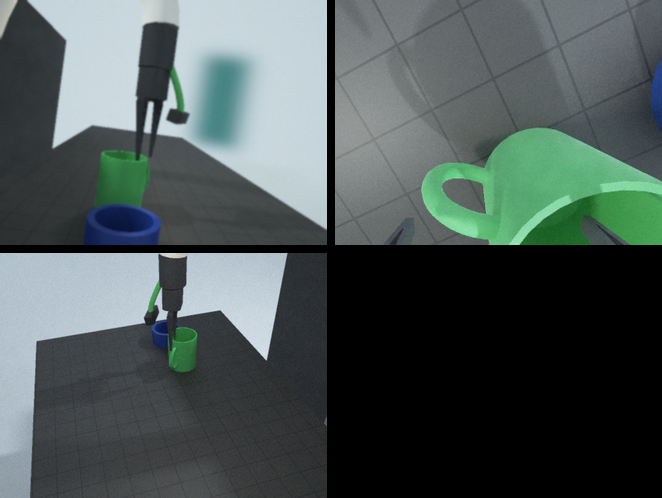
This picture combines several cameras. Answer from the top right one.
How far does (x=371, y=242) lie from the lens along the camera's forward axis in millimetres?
175

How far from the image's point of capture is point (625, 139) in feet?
0.606

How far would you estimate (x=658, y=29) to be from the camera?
0.175m

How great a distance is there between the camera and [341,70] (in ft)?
0.508

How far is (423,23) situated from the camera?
0.157m

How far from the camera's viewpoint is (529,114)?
174 millimetres

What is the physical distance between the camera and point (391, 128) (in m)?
0.164

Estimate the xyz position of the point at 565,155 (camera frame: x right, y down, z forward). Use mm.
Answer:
(29, 15, 108)

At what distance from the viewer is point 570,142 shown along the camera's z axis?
13.3 centimetres

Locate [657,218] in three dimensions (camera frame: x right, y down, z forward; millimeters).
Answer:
(73, 45, 115)

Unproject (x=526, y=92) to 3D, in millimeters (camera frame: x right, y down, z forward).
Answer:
(19, -21, 171)

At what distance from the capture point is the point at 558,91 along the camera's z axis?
17.4cm
